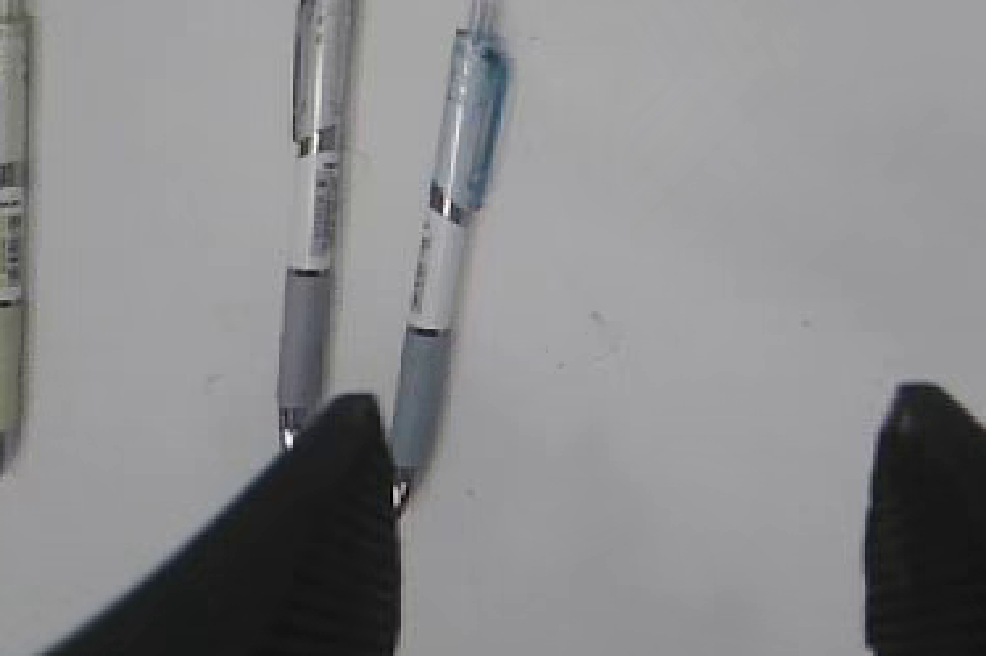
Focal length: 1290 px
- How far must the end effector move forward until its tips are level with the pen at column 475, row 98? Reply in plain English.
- Depth-wise, along the approach, the pen at column 475, row 98 lies in front of the fingers by 0.23 m.
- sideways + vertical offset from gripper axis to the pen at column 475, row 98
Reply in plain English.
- The in-plane displacement from the gripper axis to the pen at column 475, row 98 amounts to 0.04 m to the left and 0.06 m down.
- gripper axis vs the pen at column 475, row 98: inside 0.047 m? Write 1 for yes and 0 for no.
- 0
